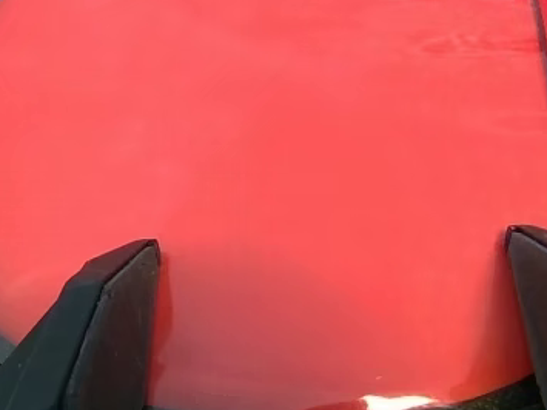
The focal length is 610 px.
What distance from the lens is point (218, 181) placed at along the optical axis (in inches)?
5.28

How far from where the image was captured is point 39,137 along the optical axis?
0.476 ft

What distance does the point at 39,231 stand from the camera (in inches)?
5.16

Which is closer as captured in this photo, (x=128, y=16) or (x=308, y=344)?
(x=308, y=344)

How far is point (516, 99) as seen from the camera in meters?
0.139

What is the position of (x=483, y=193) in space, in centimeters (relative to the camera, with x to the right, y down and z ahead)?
(4.4, -0.2, 12.7)

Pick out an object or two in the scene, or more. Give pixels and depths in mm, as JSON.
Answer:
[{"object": "ping-pong paddle", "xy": [258, 156], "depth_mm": 137}]

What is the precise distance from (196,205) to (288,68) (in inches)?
1.70

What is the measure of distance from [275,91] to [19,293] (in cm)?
7.2

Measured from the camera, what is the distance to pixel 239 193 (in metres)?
0.132

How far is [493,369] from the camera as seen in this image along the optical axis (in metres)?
0.107

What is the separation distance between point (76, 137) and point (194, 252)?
0.141ft

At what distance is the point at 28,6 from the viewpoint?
168 mm

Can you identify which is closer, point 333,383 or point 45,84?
point 333,383

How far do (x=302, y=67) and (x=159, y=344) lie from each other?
0.074 meters

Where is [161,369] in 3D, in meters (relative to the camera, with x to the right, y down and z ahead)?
(-0.021, 0.031, 0.114)

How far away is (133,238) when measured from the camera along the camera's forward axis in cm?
12.8
